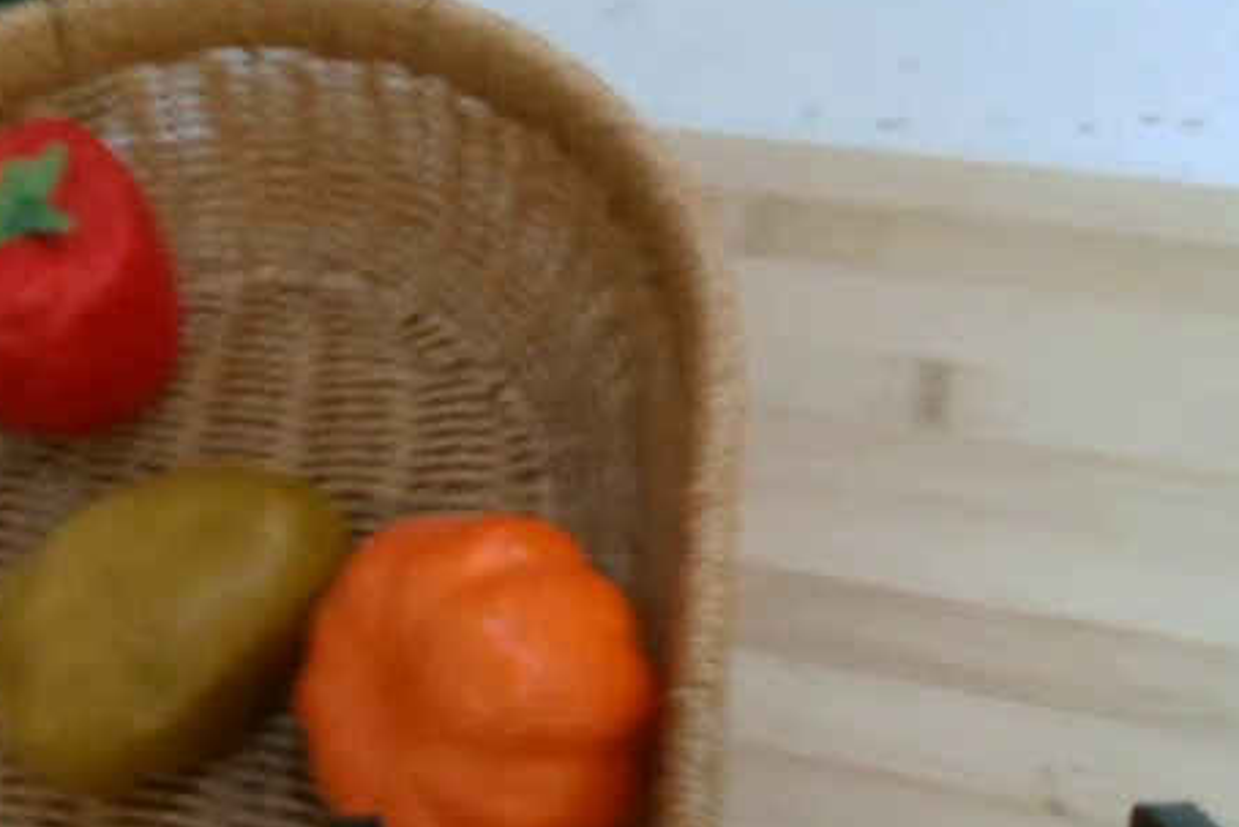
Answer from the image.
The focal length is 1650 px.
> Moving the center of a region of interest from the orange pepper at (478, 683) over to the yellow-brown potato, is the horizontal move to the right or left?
left
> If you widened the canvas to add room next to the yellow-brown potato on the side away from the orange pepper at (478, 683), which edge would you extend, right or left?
left
